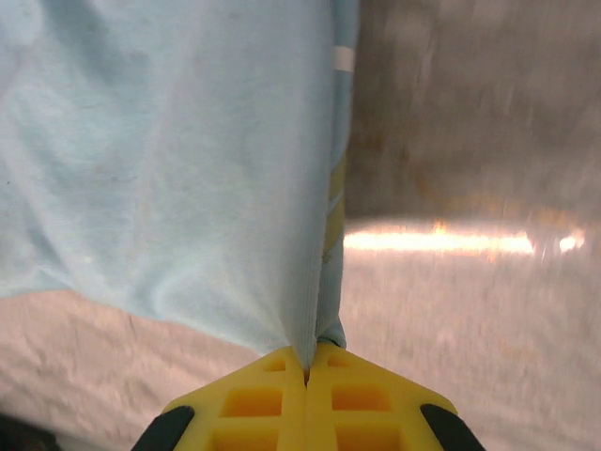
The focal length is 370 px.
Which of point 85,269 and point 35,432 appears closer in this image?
point 85,269

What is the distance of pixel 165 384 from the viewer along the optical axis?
22.2 cm

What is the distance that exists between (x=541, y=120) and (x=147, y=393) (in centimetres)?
25.4

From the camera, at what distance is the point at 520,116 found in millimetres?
95

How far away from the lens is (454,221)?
4.48 inches

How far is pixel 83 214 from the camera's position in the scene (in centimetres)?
16.3

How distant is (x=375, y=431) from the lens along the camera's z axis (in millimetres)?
59

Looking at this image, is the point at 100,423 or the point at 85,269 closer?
the point at 85,269

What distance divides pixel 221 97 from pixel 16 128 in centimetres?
10.3

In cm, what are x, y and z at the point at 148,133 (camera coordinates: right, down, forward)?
(-5.8, -3.5, 13.8)

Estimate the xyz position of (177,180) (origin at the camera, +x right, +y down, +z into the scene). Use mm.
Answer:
(-47, -17, 139)

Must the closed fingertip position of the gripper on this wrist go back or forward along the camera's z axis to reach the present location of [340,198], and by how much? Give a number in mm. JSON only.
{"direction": "forward", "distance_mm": 25}

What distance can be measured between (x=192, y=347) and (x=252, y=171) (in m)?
0.114

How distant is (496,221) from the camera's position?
10.9 centimetres

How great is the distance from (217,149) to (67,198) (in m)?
0.083

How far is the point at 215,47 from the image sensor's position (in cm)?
11.4

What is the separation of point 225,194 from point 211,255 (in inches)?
1.05

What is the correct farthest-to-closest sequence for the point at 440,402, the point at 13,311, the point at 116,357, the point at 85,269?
1. the point at 13,311
2. the point at 116,357
3. the point at 85,269
4. the point at 440,402

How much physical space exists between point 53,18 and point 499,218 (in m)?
0.164

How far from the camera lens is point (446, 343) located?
134 millimetres

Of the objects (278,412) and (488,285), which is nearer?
(278,412)

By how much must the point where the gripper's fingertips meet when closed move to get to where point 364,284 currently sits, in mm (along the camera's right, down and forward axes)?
(22, -14, 43)

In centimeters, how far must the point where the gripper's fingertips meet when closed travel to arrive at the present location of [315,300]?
1.7

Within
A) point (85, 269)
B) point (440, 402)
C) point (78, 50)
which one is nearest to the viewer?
point (440, 402)

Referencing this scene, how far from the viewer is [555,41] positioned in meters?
0.086

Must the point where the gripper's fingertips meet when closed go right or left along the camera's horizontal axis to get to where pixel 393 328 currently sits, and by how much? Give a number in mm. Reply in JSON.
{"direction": "right", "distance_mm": 34}

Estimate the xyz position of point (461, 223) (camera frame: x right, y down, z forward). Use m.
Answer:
(0.050, -0.001, 0.113)
